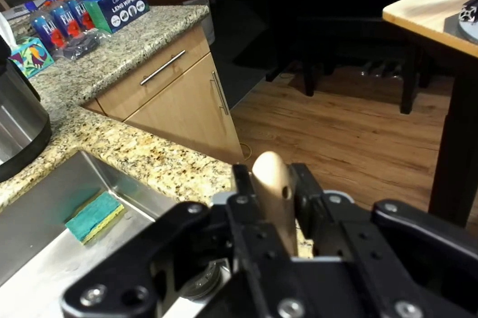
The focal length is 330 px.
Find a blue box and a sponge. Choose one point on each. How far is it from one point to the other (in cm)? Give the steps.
Blue box: pixel (114, 8), depth ~ 113.0 cm
Sponge: pixel (104, 208), depth ~ 72.8 cm
Gap across the image ~ 62.7 cm
Depth gap = 113.0 - 72.8 = 40.2 cm
Straight-line distance = sqrt(gap across the image**2 + depth gap**2) = sqrt(62.7**2 + 40.2**2) = 74.5 cm
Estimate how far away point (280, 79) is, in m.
2.135
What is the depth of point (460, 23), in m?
0.561
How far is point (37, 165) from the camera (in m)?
0.671
